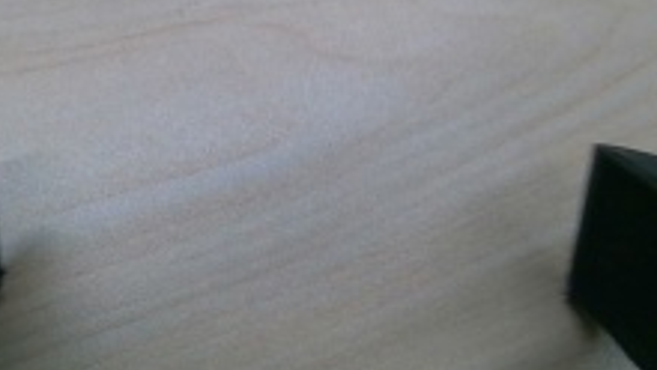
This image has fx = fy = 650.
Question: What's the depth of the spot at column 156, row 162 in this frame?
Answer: 10 centimeters.

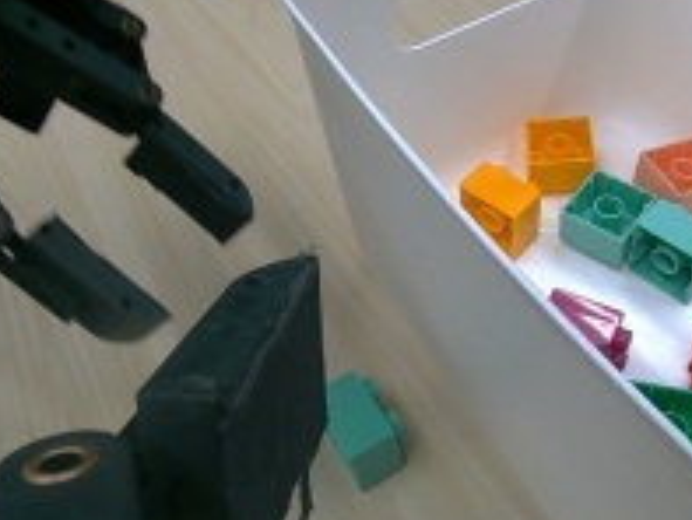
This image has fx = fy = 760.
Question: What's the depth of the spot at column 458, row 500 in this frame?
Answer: 28 centimeters.

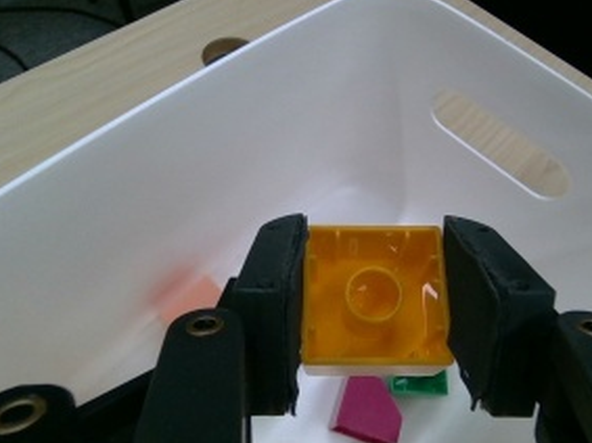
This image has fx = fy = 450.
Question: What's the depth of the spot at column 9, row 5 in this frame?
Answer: 131 centimeters.

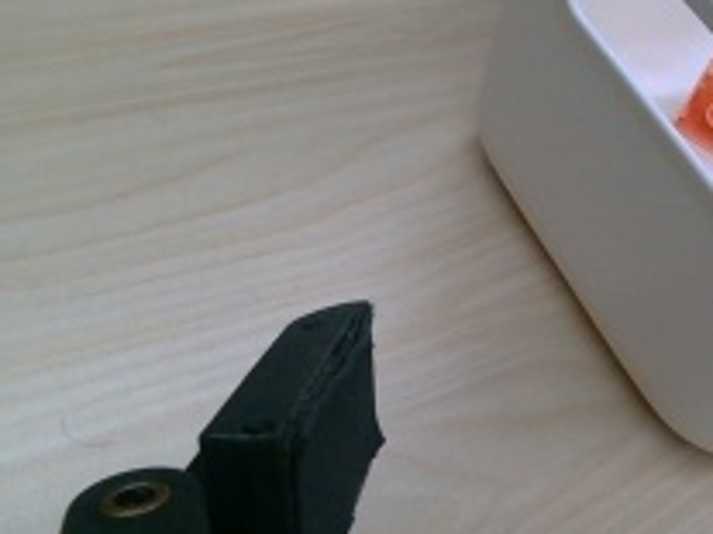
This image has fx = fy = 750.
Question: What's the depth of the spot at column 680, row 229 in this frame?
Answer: 18 centimeters.

